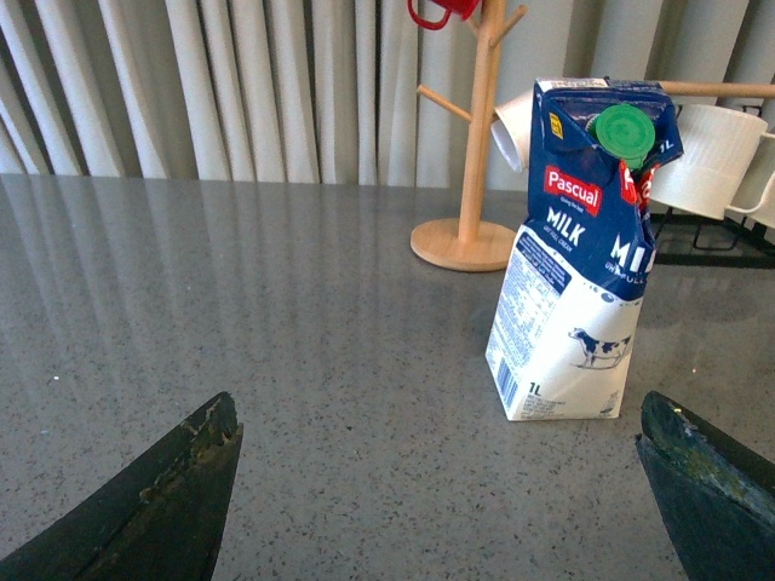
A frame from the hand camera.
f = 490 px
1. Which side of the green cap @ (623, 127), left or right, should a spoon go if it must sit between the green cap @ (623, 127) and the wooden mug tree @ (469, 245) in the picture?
Left.
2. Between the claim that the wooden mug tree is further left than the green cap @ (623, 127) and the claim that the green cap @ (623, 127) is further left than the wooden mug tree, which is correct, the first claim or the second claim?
The first claim.
